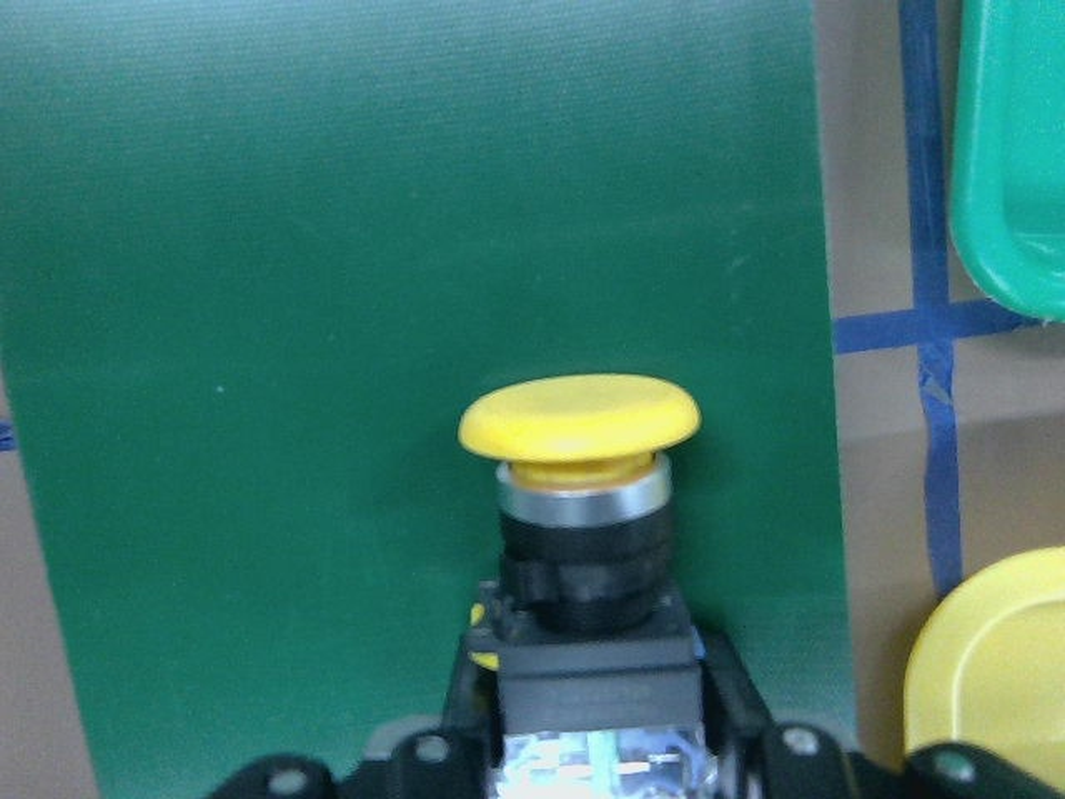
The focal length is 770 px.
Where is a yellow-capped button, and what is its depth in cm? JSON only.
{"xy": [578, 428], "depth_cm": 11.8}
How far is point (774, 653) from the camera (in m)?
0.149
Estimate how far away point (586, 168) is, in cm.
13.5
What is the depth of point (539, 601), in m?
0.128
